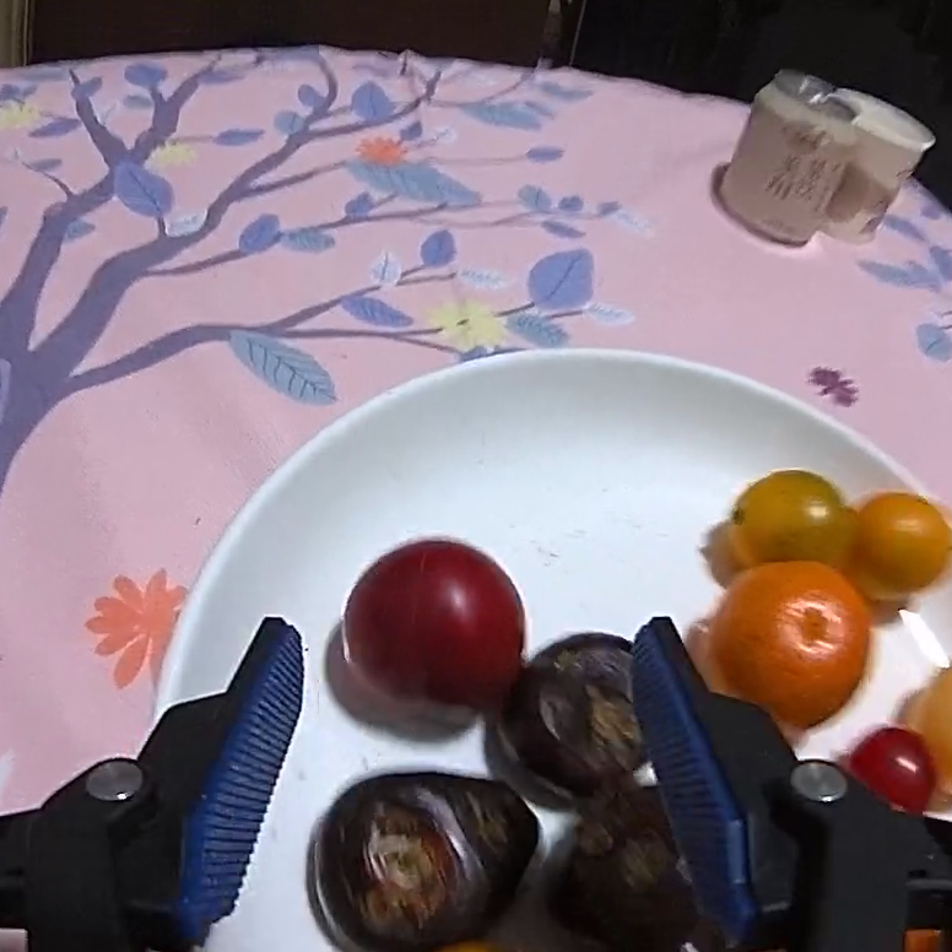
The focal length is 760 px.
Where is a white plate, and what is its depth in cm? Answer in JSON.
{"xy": [595, 469], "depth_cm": 23.3}
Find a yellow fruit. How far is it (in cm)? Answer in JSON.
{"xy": [785, 513], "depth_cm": 20.2}
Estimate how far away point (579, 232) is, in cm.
35.8
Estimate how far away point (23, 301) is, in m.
0.25
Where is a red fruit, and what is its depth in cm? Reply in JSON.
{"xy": [431, 625], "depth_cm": 15.2}
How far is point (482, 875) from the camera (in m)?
0.13
